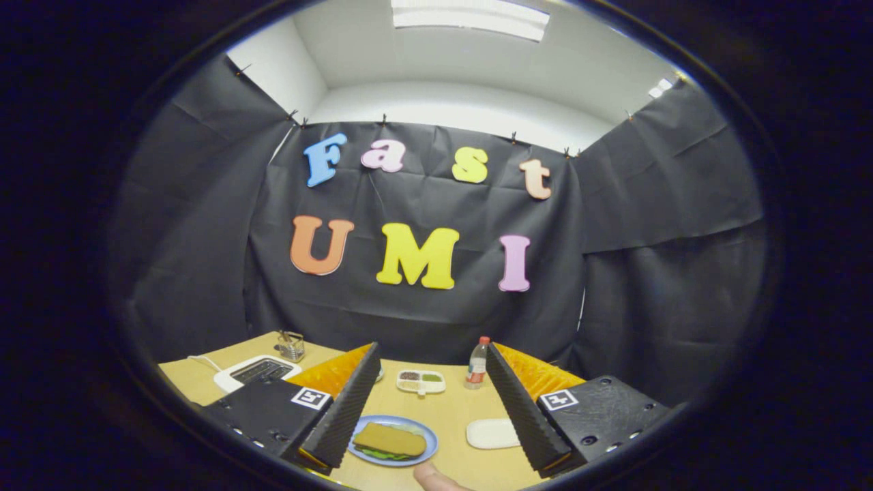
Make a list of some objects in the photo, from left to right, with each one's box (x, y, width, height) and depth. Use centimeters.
black curtain: [246, 123, 338, 240], 109.9 cm
wire basket: [274, 331, 31, 31], 52.9 cm
orange letter: [290, 215, 64, 61], 89.5 cm
blue letter: [304, 133, 43, 55], 99.9 cm
pink letter: [361, 140, 44, 33], 105.7 cm
yellow letter: [376, 223, 84, 66], 99.7 cm
white divided dish: [396, 370, 50, 26], 57.5 cm
yellow letter: [452, 147, 36, 36], 110.3 cm
plastic bottle: [464, 336, 26, 53], 59.1 cm
pink letter: [499, 235, 32, 57], 102.0 cm
orange letter: [520, 159, 31, 41], 113.1 cm

